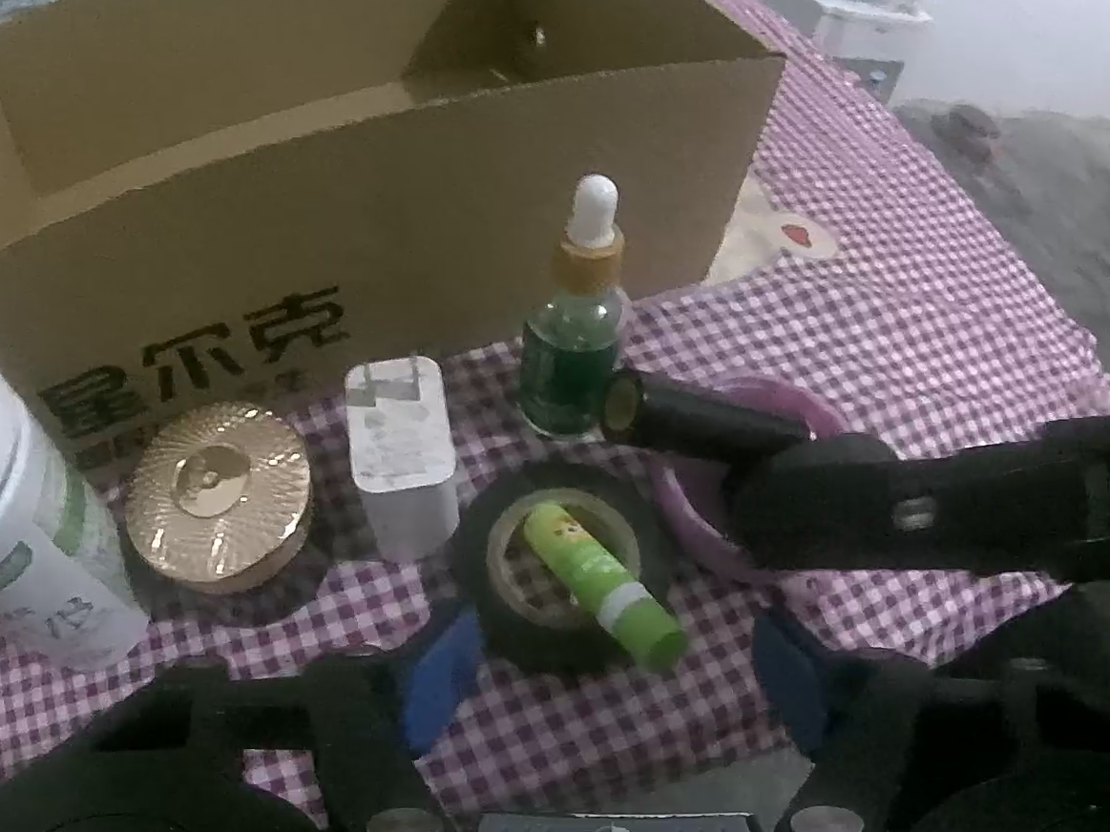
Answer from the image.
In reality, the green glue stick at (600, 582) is 0.017 m wide.
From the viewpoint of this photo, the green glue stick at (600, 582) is 0.191 m away.
